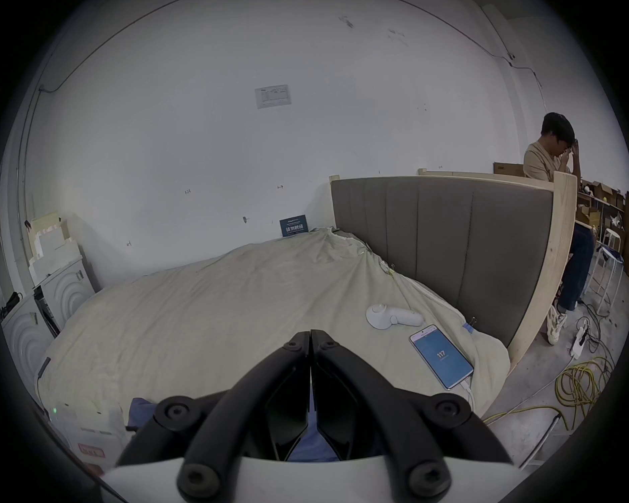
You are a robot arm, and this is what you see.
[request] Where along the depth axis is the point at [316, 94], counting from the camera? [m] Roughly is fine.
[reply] 1.00 meters
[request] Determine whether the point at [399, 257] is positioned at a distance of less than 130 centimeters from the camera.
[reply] Yep
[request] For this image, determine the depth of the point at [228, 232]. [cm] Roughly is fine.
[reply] 116 centimeters
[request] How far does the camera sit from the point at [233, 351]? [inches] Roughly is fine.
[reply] 16 inches
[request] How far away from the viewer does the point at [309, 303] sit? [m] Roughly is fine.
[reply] 0.52 meters
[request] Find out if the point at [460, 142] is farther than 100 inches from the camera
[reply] Nope
